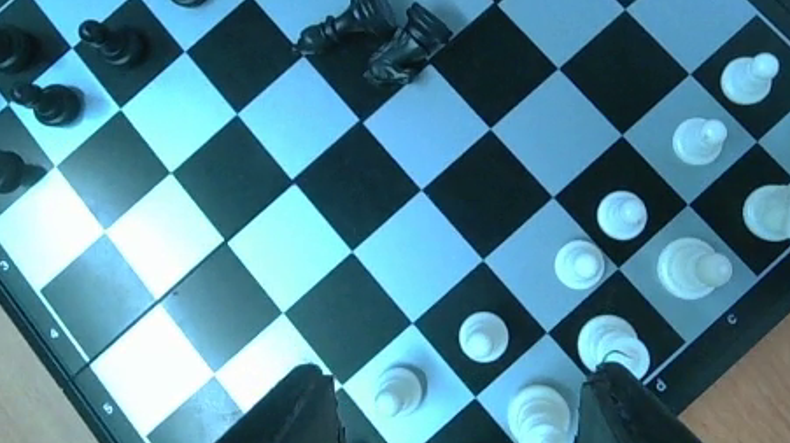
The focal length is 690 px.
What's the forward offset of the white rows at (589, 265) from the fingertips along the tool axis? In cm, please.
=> 11.3 cm.
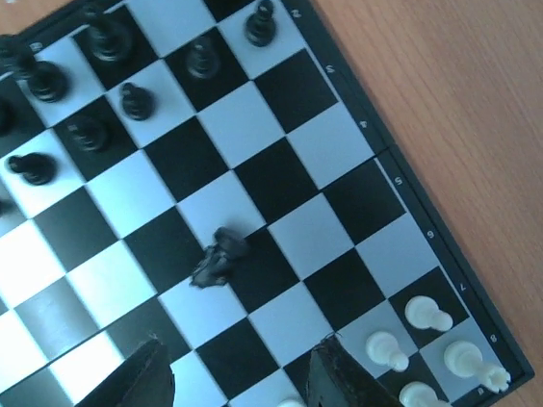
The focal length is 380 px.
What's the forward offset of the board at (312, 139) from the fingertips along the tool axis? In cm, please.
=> 11.4 cm.
